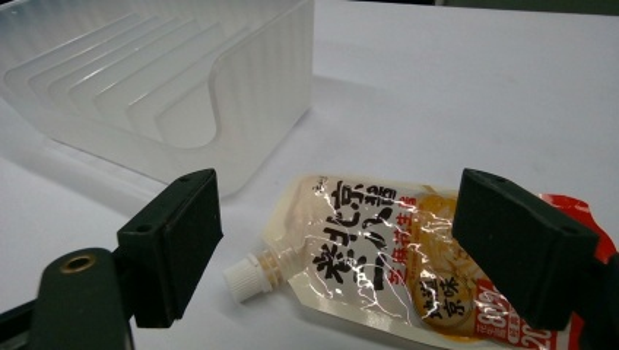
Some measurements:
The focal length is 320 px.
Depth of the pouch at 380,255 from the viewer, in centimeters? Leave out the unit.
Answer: 15.8
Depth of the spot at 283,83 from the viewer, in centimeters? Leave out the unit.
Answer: 20.7
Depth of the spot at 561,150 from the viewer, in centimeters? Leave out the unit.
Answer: 21.3
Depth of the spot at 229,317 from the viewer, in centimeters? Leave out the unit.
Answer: 15.5
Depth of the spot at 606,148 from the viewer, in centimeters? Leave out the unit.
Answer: 21.2
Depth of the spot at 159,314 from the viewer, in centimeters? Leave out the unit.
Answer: 6.6
